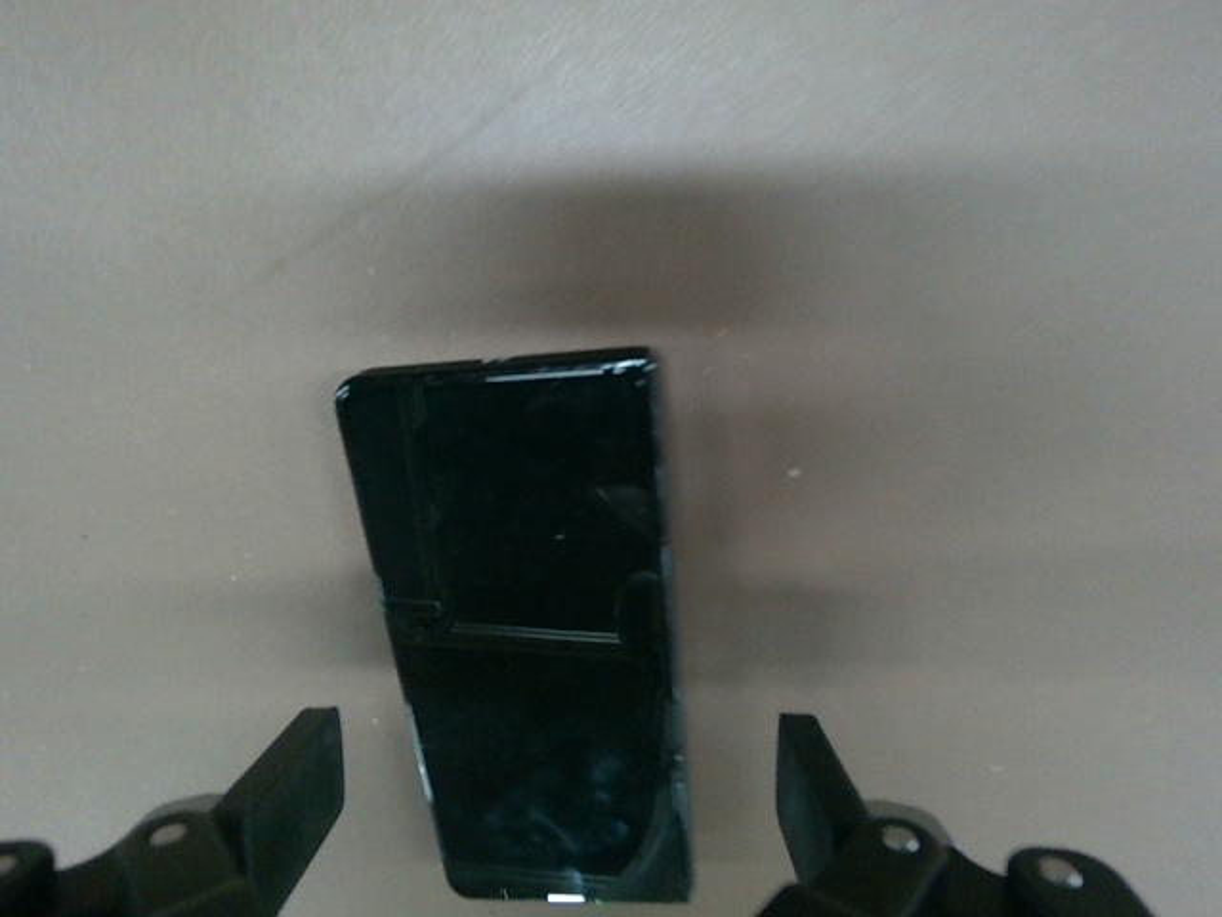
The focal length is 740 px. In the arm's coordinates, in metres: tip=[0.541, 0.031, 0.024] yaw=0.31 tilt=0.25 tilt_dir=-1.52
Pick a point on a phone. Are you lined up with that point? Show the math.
Phone: pixel (526, 633)
Spot straight below the gripper: (576, 672)
Gap right in the picture: about -0.012 m
Gap up in the picture: about 0.010 m
Picture right, in the arm's axes = (cos(yaw), sin(yaw)) = (cos(0.31), sin(0.31)) = (0.952, 0.305)
Picture up, in the arm's axes = (-sin(yaw), cos(yaw)) = (-0.305, 0.952)
Move = gap right * picture right + gap up * picture up = -0.012 * (0.952, 0.305) + 0.010 * (-0.305, 0.952) = (-0.014, 0.006) m
Goal = tip + move = (0.541, 0.031) + (-0.014, 0.006) = (0.527, 0.037) m
Distance to move = sqrt((-0.014)^2 + 0.006^2) = 0.015 m
Lined up (within 0.02 m)? 0.015 < 0.02, so yes
